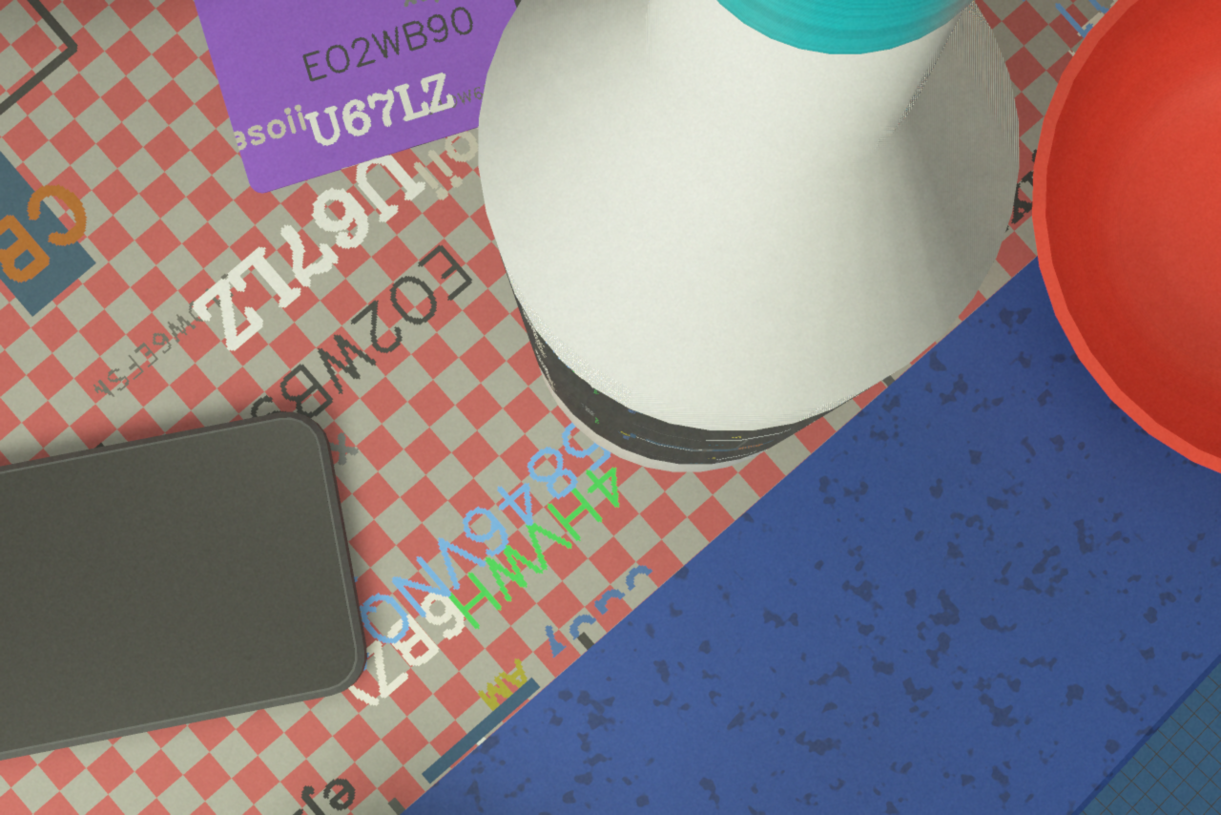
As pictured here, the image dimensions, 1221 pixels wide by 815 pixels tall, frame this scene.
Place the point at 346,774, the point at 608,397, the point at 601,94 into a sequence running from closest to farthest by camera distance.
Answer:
the point at 601,94
the point at 608,397
the point at 346,774

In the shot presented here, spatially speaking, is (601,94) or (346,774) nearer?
(601,94)

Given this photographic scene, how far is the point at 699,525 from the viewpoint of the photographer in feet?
1.42

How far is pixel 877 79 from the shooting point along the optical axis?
16.4cm

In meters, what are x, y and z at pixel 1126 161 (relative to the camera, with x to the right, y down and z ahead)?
(0.125, -0.060, 0.433)

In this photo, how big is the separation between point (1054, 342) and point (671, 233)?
0.802ft

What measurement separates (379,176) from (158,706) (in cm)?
13.7

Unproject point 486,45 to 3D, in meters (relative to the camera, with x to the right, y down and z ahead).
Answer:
(-0.031, -0.089, 0.440)

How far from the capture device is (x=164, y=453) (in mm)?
424

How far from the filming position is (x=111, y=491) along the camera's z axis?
423 millimetres

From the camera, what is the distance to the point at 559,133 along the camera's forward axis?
8.78 inches

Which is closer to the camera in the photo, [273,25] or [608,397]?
[608,397]

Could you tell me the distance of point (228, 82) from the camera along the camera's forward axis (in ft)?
1.44

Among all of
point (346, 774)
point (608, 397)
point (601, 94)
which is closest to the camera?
point (601, 94)

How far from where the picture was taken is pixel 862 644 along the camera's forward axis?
16.92 inches

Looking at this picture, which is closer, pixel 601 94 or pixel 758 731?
pixel 601 94

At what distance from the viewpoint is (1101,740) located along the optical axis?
42.8 cm

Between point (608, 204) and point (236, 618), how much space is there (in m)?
0.23

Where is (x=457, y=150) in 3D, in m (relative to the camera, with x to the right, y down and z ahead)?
(-0.038, -0.063, 0.439)

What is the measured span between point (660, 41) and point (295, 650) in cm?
26.7

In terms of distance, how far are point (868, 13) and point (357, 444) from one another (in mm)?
307

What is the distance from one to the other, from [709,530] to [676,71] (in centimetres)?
25.8

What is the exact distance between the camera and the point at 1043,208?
0.40 m
